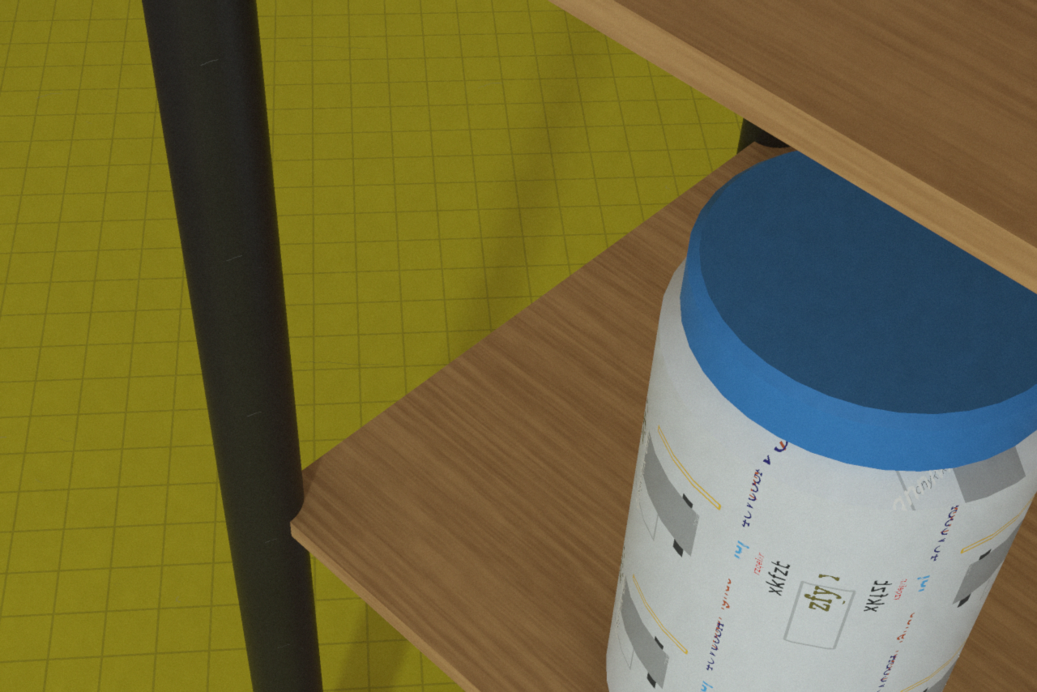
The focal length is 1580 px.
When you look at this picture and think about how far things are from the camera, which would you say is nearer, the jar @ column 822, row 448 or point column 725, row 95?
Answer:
point column 725, row 95
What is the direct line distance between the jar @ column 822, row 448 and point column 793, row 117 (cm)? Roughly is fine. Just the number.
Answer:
8
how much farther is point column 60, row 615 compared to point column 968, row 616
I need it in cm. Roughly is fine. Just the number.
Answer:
34
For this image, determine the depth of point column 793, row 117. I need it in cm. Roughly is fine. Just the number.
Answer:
21
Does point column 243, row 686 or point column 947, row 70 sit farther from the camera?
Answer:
point column 243, row 686
